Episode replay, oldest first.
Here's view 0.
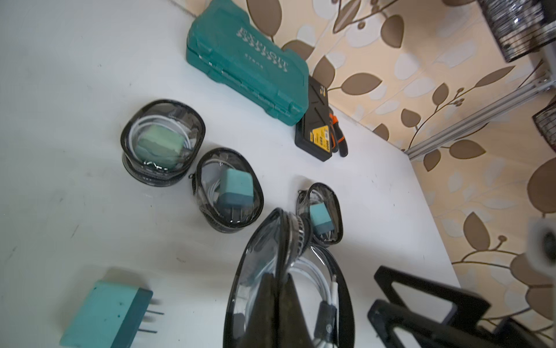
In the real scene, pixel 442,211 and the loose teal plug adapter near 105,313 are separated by 91.2 centimetres, point to point.
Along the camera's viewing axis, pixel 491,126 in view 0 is 65.0 centimetres out.
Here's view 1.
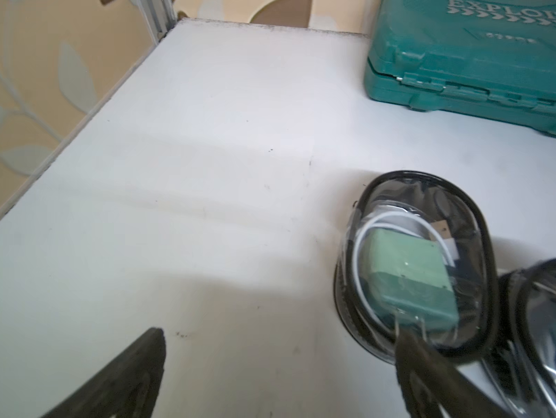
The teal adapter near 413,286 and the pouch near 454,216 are 5.6 centimetres apart.
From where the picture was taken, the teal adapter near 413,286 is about 11.5 centimetres away.
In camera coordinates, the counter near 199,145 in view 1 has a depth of 21.4 centimetres.
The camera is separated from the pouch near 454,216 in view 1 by 14.0 centimetres.
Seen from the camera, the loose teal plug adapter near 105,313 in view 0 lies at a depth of 14.9 centimetres.
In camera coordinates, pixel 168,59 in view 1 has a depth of 29.7 centimetres.
